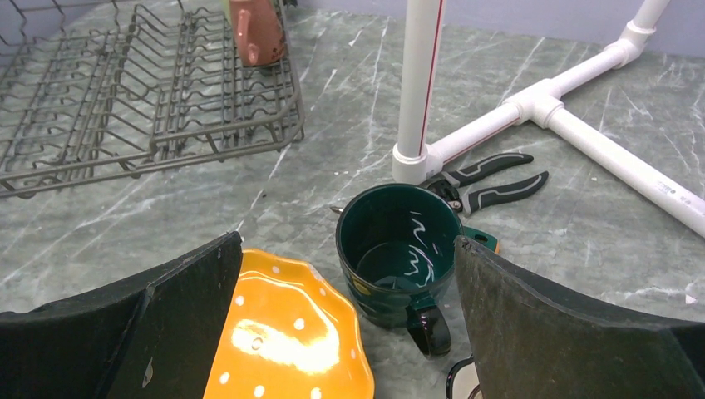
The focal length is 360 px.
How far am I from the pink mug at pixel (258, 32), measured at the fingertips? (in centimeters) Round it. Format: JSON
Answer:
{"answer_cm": 42}
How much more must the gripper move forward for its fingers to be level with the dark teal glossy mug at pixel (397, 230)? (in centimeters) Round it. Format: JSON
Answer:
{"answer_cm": 10}
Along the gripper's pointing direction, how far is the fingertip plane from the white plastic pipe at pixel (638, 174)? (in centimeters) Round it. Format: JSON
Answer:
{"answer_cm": 16}
